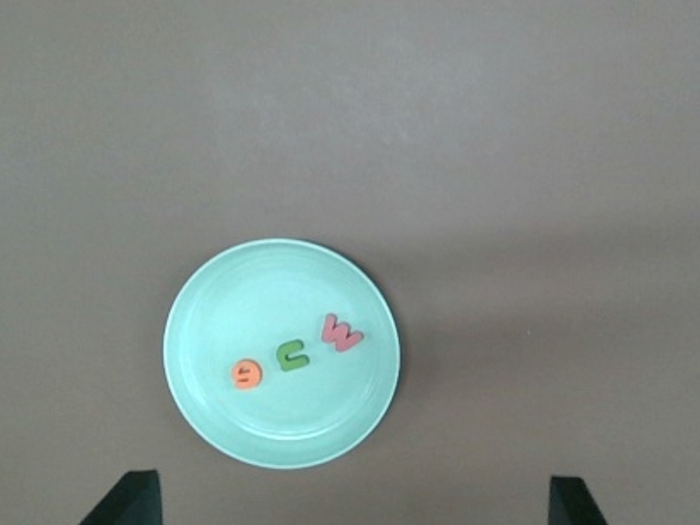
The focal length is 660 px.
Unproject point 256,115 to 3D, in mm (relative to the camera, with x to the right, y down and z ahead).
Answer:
(-77, -123, 556)

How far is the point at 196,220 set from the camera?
575 millimetres

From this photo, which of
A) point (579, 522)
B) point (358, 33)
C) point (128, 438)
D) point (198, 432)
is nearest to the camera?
point (579, 522)

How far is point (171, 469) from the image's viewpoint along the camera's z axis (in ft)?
2.008

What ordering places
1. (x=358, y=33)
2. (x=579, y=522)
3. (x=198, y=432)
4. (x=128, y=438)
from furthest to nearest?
(x=128, y=438), (x=198, y=432), (x=358, y=33), (x=579, y=522)

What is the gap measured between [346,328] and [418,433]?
4.54 inches

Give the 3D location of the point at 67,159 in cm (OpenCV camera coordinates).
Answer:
(-24.0, -8.8, 57.9)

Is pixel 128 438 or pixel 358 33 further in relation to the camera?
pixel 128 438

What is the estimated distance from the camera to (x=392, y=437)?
23.09 inches

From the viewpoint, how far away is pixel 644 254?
21.27 inches

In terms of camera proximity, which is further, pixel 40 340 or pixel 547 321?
pixel 40 340

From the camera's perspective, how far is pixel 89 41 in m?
0.562

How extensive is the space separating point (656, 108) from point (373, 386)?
33.2cm

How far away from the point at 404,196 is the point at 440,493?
0.267 m

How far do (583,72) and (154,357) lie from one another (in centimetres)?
44.1

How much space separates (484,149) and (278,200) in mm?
179

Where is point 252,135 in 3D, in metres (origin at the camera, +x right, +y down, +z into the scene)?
(-0.080, -0.107, 0.560)

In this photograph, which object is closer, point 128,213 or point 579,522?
point 579,522

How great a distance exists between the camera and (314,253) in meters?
0.551

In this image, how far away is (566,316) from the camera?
555 mm

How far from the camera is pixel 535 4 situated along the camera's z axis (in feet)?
1.705

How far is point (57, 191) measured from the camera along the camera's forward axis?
584 mm

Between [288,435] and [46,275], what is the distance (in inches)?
9.97
